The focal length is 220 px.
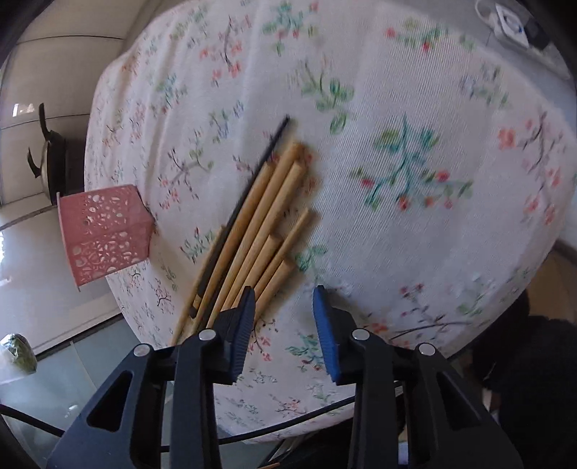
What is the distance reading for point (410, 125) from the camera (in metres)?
0.08

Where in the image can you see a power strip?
(512, 21)

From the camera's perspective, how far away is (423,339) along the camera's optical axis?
3.79 inches

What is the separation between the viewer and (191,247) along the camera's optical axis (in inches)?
6.90

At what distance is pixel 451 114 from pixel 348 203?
0.07 meters

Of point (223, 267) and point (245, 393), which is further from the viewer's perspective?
point (245, 393)

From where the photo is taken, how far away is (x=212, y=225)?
15.5 centimetres

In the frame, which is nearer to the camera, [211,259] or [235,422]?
[211,259]

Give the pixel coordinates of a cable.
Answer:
(288,424)

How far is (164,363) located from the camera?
66 mm

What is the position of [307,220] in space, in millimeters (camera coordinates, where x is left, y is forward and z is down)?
(-12, 117, -10)

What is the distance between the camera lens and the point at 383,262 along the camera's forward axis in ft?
0.33

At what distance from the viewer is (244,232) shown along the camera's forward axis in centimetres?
14.2

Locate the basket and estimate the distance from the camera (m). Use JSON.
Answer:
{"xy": [104, 234], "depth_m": 0.153}

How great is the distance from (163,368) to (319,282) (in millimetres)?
91

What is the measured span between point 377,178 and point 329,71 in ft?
0.20

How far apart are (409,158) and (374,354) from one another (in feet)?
0.27

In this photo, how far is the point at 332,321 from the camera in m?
0.09

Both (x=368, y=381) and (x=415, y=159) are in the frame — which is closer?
(x=368, y=381)

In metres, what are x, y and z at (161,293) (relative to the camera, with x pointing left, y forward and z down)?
(0.151, 0.237, 0.067)
